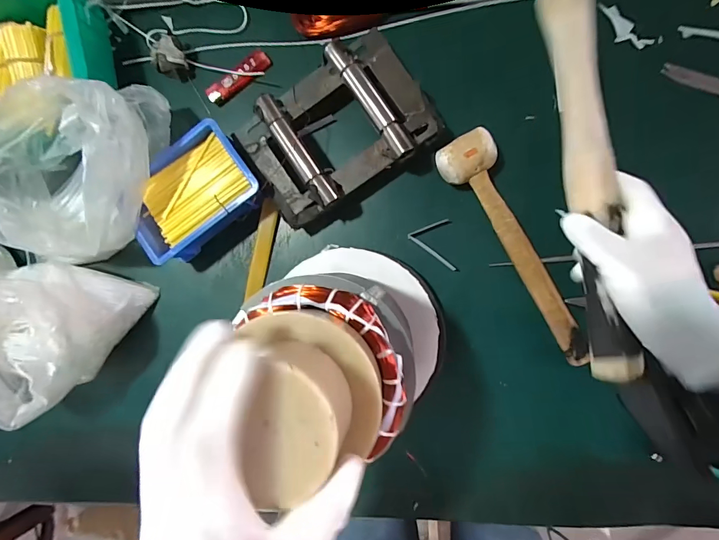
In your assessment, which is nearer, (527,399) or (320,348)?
(320,348)

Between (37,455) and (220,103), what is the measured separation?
55.4cm

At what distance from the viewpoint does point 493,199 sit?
1.325 feet

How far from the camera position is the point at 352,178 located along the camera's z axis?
0.423 meters

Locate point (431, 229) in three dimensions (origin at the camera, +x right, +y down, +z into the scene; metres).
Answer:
(0.080, -0.045, 0.433)

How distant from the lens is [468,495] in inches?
16.64

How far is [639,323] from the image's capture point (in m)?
0.281

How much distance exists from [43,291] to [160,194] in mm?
151

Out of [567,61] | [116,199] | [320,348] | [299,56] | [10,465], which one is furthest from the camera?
[10,465]

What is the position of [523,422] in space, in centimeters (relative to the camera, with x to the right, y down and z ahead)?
(18.0, 16.7, 42.2)

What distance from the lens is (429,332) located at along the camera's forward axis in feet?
1.389

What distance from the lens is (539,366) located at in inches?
16.47

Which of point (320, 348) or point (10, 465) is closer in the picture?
point (320, 348)

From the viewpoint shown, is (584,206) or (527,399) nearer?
(584,206)

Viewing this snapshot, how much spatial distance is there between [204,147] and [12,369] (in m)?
0.332

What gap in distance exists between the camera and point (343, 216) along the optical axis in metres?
0.450

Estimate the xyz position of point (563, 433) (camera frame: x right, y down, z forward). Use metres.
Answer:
(0.216, 0.172, 0.408)

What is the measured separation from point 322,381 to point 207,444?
85 mm

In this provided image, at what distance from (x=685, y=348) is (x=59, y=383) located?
567 mm

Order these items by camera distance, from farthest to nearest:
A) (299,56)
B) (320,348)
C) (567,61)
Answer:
(299,56)
(567,61)
(320,348)

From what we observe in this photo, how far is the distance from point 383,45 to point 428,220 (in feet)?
0.641

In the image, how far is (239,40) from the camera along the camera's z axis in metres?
0.469

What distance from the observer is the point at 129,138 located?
37.1 cm
